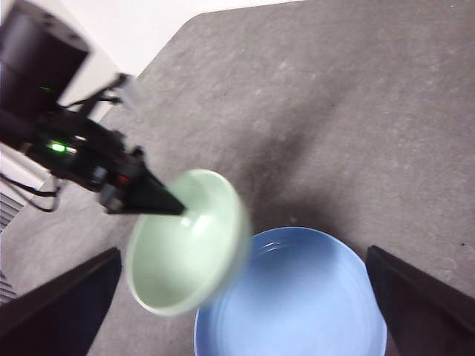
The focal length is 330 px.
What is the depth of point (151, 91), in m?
0.813
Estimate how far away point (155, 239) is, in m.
0.361
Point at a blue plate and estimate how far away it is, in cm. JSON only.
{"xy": [302, 300], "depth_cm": 35.9}
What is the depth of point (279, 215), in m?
0.441
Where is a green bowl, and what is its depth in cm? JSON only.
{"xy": [182, 257], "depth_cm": 36.0}
